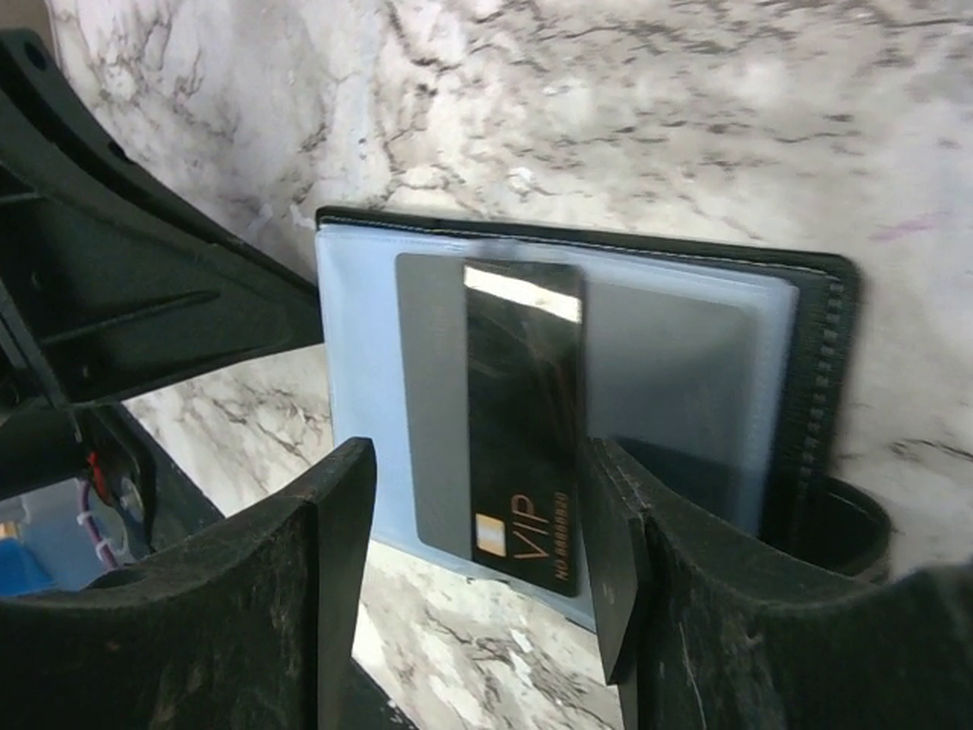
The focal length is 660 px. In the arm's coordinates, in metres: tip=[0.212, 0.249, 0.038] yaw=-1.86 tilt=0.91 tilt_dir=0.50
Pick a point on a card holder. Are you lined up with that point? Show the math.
Card holder: pixel (820, 382)
Going straight down, the gripper lands at: (529, 429)
Offset right in the image ≈ 0.064 m
Offset up in the image ≈ 0.024 m
Image right, in the arm's axes = (cos(yaw), sin(yaw)) = (cos(-1.86), sin(-1.86)) = (-0.285, -0.958)
Image up, in the arm's axes = (-sin(yaw), cos(yaw)) = (0.958, -0.285)
Move = offset right × image right + offset up × image up = 0.064 × (-0.285, -0.958) + 0.024 × (0.958, -0.285) = (0.005, -0.068) m
Goal = tip + move = (0.212, 0.249) + (0.005, -0.068) = (0.217, 0.181) m
Length of the move = √(0.005² + (-0.068)²) = 0.068 m
Lined up (within 0.02 m)? 0.068 ≥ 0.02, so no
